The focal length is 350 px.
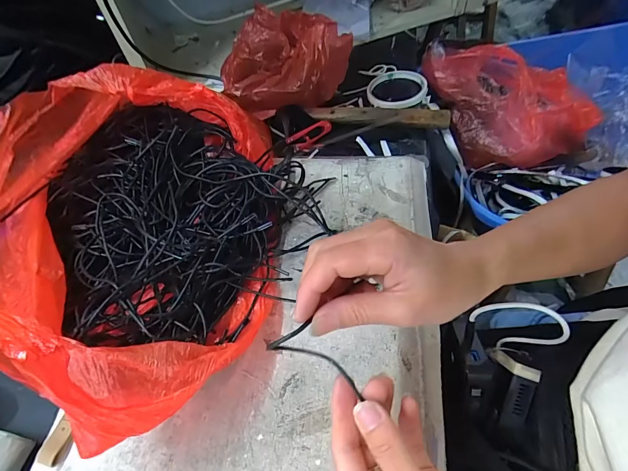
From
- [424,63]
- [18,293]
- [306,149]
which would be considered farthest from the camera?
[424,63]

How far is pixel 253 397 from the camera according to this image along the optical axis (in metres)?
0.28

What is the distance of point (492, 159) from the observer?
0.65 meters

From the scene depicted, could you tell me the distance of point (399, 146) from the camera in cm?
48.1

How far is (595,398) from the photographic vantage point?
9.69 inches

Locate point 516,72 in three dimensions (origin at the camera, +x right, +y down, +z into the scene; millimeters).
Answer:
(381, -305, 697)

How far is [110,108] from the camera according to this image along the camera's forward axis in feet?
1.37

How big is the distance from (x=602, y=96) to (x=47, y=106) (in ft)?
2.94

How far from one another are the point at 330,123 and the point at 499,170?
0.34 meters

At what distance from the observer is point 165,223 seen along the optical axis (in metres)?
0.35

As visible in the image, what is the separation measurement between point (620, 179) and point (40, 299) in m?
0.48

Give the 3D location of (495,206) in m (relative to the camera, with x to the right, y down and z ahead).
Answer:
(0.302, -0.046, 0.606)

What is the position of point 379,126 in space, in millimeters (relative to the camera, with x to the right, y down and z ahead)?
(87, -147, 490)

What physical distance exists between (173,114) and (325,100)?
0.21 metres

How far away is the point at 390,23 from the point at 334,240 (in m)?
0.59

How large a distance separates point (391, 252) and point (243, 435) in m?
0.18

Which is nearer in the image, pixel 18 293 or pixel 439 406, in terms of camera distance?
pixel 439 406

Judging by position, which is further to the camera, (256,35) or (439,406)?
(256,35)

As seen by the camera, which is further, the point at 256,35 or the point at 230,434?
the point at 256,35

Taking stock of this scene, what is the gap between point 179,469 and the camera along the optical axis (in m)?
0.25

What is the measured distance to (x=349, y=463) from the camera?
19.9 cm

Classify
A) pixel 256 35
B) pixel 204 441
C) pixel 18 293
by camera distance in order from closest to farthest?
pixel 204 441, pixel 18 293, pixel 256 35

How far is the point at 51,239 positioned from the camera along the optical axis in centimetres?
34.1
